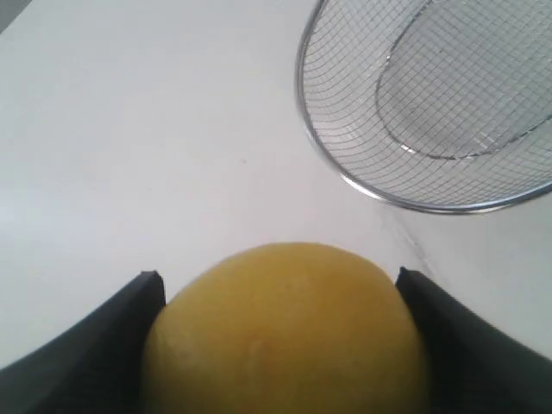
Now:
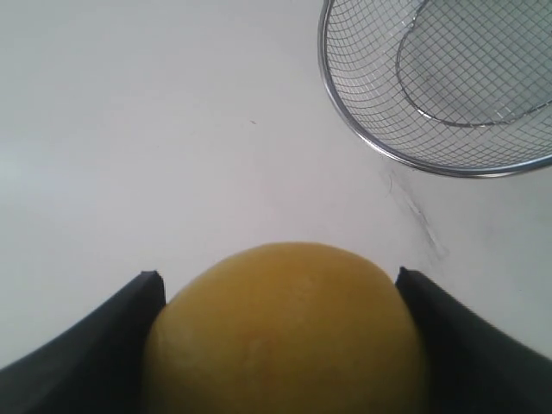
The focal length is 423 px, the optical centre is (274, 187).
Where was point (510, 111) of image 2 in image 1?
[493, 141]
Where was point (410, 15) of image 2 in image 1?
[384, 54]
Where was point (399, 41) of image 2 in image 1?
[376, 81]
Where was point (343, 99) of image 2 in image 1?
[324, 142]
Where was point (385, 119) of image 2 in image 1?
[369, 157]
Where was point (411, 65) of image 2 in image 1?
[391, 103]
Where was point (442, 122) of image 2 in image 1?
[427, 156]
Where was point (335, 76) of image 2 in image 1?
[315, 121]
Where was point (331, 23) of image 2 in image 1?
[306, 71]
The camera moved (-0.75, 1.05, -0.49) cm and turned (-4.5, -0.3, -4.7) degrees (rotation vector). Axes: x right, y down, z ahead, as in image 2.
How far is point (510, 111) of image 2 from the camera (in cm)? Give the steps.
Match in image 1: (493, 141)
Lens distortion: small
Corrected for the turn = (493, 141) rotated by (4.5, 0.3, 4.7) degrees = (502, 125)
Shift in y = 125 - 111 = 14 px
Pixels from centre = 125 - 187 = -62 px
Depth = (focal length * move down - pixels from centre * move ahead) / shift = (423 * 1.05 - (-62) * (-0.49)) / 14 = (444.15 - 30.38) / 14 = 413.77 / 14 = 29.6 cm
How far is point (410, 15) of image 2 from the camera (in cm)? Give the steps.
Match in image 1: (384, 54)
Lens distortion: small
Corrected for the turn = (384, 54) rotated by (4.5, 0.3, 4.7) degrees = (402, 26)
Shift in y = 26 - 15 = 11 px
Pixels from centre = 26 - 187 = -161 px
Depth = (focal length * move down - pixels from centre * move ahead) / shift = (423 * 1.05 - (-161) * (-0.49)) / 11 = (444.15 - 78.89) / 11 = 365.26 / 11 = 33.2 cm
